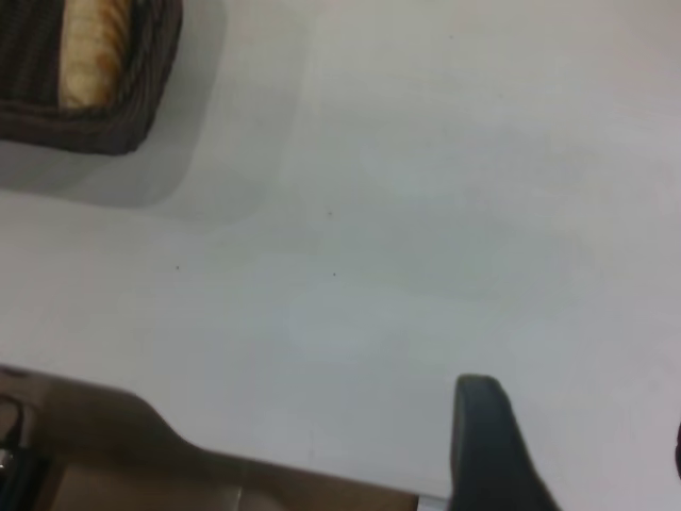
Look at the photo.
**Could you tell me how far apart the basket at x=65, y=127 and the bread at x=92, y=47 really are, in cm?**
6.5 cm

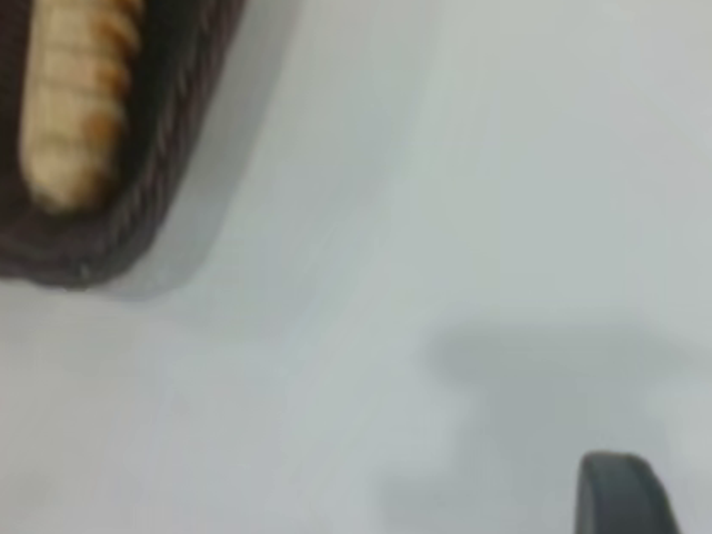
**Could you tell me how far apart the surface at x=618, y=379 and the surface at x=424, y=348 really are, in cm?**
8.8 cm

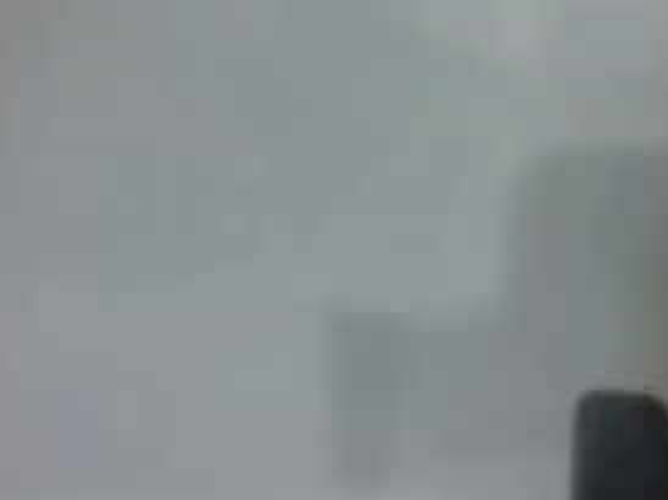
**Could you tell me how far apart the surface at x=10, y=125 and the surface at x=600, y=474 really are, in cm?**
9.3 cm

